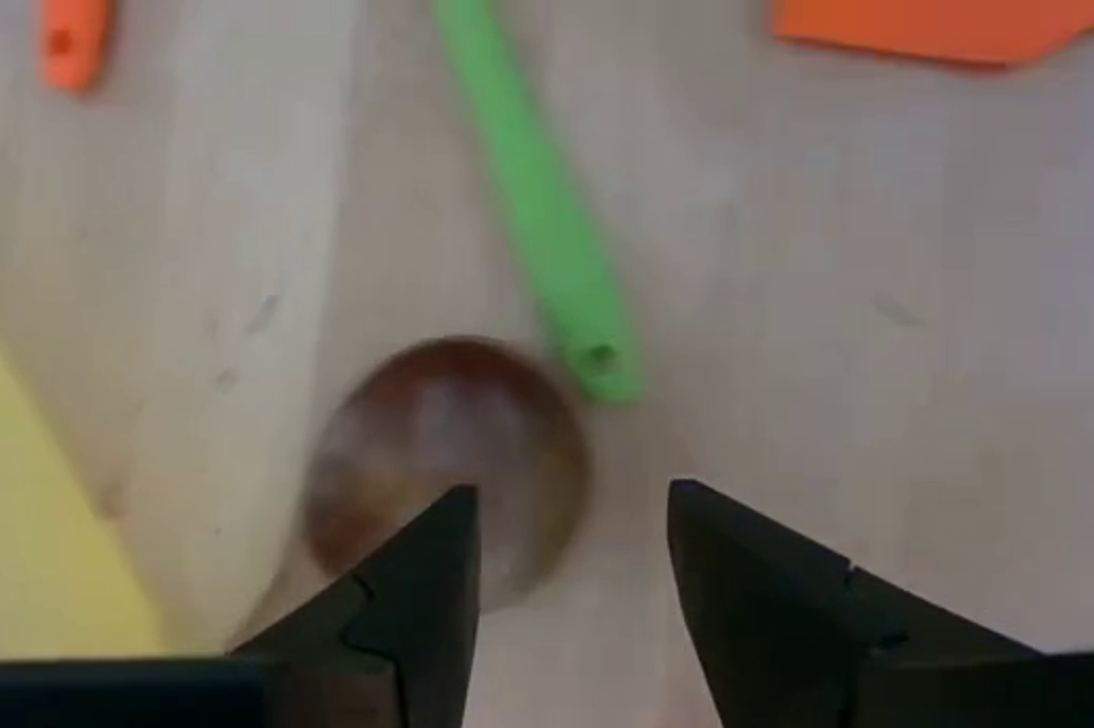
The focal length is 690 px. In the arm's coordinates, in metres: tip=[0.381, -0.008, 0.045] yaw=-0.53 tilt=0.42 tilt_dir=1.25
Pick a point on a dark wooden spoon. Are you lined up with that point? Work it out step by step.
Dark wooden spoon: pixel (446, 456)
Where the gripper would land: (569, 487)
Gap right in the picture ≈ -0.027 m
Gap up in the picture ≈ 0.006 m
Picture right, in the arm's axes = (cos(yaw), sin(yaw)) = (cos(-0.53), sin(-0.53)) = (0.863, -0.506)
Picture up, in the arm's axes = (-sin(yaw), cos(yaw)) = (0.506, 0.863)
Move = gap right · picture right + gap up · picture up = -0.027 · (0.863, -0.506) + 0.006 · (0.506, 0.863) = (-0.020, 0.019) m
New position = tip + move = (0.381, -0.008) + (-0.020, 0.019) = (0.361, 0.011) m
Distance to move = √((-0.020)² + 0.019²) = 0.028 m
Lined up (within 0.02 m)? 0.028 ≥ 0.02, so no
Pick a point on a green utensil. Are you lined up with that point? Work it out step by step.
Green utensil: pixel (537, 201)
Where the gripper would land: (569, 487)
Gap right in the picture ≈ -0.006 m
Gap up in the picture ≈ 0.064 m
Picture right, in the arm's axes = (cos(yaw), sin(yaw)) = (cos(-0.53), sin(-0.53)) = (0.863, -0.506)
Picture up, in the arm's axes = (-sin(yaw), cos(yaw)) = (0.506, 0.863)
Move = gap right · picture right + gap up · picture up = -0.006 · (0.863, -0.506) + 0.064 · (0.506, 0.863) = (0.027, 0.058) m
New position = tip + move = (0.381, -0.008) + (0.027, 0.058) = (0.408, 0.050) m
Distance to move = √(0.027² + 0.058²) = 0.064 m
Lined up (within 0.02 m)? 0.064 ≥ 0.02, so no
